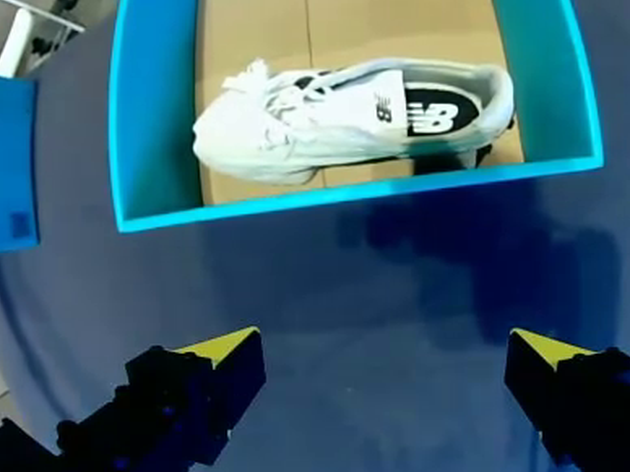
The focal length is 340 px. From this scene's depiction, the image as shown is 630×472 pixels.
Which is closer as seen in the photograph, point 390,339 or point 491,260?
point 491,260

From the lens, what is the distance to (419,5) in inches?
11.60

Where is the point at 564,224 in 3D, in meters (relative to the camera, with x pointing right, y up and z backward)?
(0.267, 0.008, -0.298)

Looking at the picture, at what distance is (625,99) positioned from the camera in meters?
0.25

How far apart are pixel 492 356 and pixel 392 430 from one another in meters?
0.16

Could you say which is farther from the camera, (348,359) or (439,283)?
(348,359)

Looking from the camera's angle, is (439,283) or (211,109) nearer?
(211,109)

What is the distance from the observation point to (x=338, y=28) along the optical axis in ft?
1.04

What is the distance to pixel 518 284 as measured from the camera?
320 millimetres

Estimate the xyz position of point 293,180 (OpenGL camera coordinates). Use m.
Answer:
(-0.021, 0.052, -0.321)

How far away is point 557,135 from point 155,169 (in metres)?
0.36

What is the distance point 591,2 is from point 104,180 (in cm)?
69.3

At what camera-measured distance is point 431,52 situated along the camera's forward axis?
0.30m

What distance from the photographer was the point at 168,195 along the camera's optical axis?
0.32 metres

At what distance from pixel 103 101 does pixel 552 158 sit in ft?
1.85

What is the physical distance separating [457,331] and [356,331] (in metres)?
0.11

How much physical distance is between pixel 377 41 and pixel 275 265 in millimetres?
265

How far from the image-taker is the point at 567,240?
30.0 centimetres

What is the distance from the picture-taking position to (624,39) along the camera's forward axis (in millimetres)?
238

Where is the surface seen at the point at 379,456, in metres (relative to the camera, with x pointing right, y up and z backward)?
(0.071, -0.304, -0.393)

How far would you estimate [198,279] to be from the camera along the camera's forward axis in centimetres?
40.2
